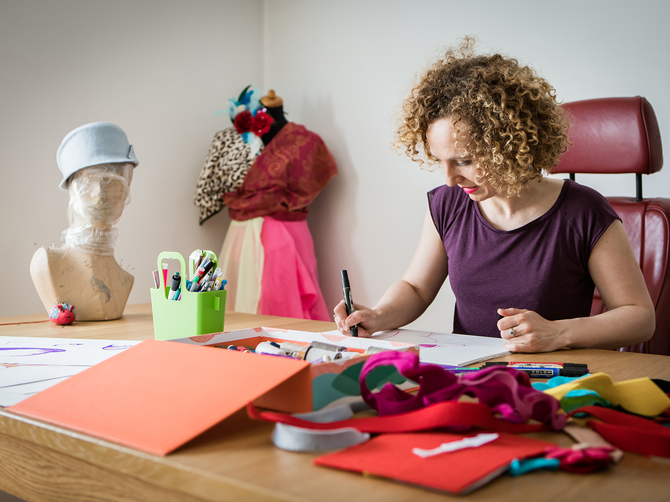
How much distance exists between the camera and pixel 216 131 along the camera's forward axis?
8.51 ft

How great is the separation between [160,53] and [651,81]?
1.88 metres

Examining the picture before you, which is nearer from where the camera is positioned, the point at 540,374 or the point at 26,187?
the point at 540,374

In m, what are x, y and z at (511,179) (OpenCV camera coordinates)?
(0.37, -0.15, 1.14)

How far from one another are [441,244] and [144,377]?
0.99 m

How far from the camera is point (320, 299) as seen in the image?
8.02 ft

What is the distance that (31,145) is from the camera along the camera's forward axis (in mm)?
1893

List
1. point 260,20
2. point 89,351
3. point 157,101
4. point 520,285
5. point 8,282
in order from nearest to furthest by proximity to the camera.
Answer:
point 89,351 < point 520,285 < point 8,282 < point 157,101 < point 260,20

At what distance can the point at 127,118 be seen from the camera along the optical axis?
2198 mm

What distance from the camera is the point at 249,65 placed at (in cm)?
276

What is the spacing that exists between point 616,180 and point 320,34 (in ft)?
5.03

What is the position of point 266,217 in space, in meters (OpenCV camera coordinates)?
(-0.29, -0.14, 2.36)

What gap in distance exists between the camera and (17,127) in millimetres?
1854

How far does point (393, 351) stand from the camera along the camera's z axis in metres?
0.58

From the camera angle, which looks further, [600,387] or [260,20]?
[260,20]

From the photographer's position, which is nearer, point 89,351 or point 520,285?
point 89,351

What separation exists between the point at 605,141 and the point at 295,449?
135 centimetres

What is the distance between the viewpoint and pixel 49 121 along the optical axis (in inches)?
76.4

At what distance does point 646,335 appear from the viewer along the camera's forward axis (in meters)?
1.07

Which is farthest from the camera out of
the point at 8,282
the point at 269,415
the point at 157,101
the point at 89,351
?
the point at 157,101

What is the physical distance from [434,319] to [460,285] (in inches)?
41.9

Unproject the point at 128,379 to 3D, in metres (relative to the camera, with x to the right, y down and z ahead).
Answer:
(-0.22, 0.13, 0.58)

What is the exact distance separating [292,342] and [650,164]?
112cm
